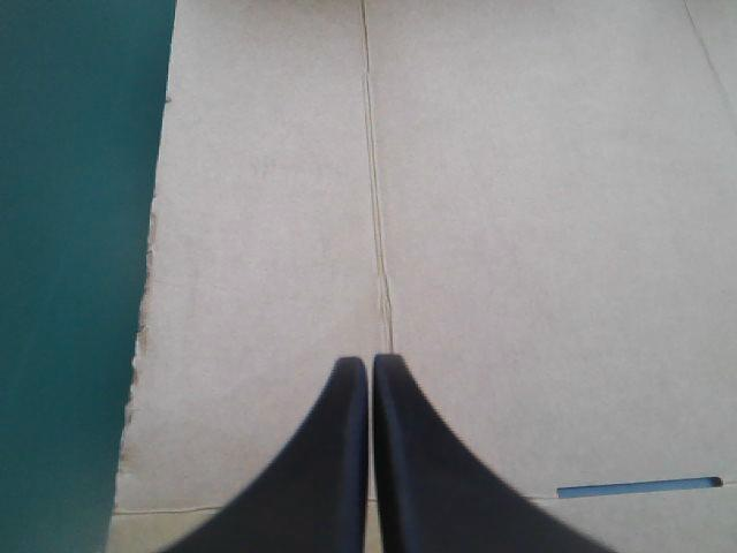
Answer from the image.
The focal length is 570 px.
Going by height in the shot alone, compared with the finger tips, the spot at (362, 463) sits lower.
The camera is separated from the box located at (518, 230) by 25.0cm.
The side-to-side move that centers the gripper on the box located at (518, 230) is 6.7cm to the right.
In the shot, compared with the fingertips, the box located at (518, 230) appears higher.
